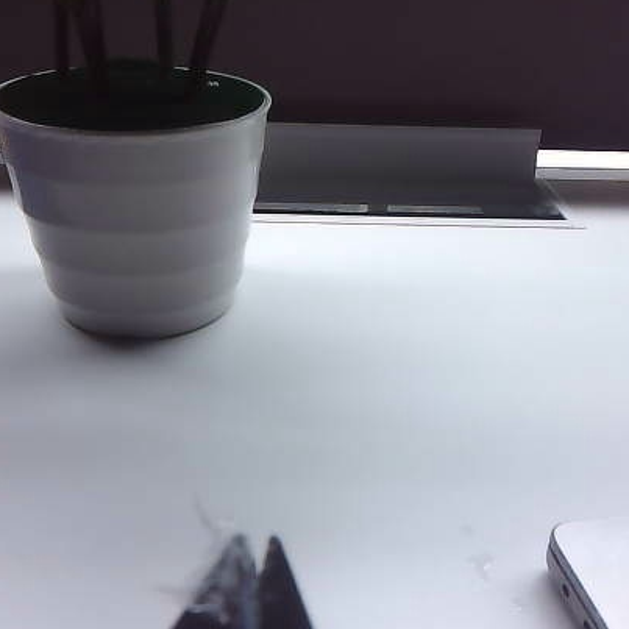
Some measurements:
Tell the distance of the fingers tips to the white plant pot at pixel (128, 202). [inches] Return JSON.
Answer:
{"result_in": 12.1}
